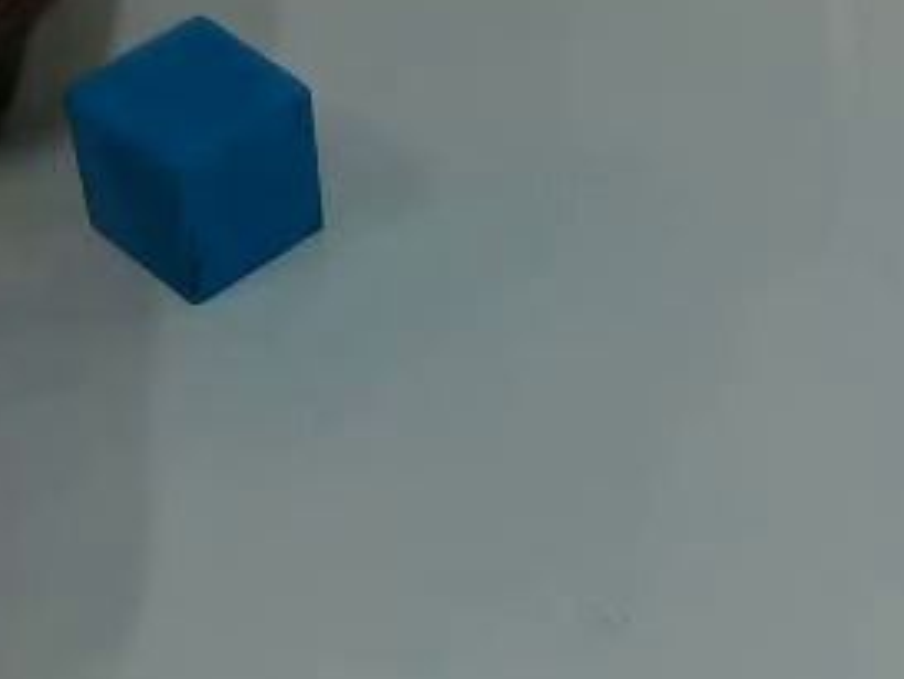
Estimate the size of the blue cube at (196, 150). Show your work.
True size ≈ 6.8 cm
Opposite edges: (136, 44), (261, 263)
Size in pixels = sqrt((261 - 136)^2 + (263 - 44)^2) = 252 px
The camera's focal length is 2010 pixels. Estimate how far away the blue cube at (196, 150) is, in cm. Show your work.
Distance from the camera = focal length * true size / size in pixels = 2010 * 6.8 / 252 = 54.2 cm
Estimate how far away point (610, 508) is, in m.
0.519
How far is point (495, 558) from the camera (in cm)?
50.9
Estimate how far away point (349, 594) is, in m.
0.501
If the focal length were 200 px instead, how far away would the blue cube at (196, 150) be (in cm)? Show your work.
Distance from the camera = focal length * true size / size in pixels = 200 * 6.8 / 252 = 5.4 cm
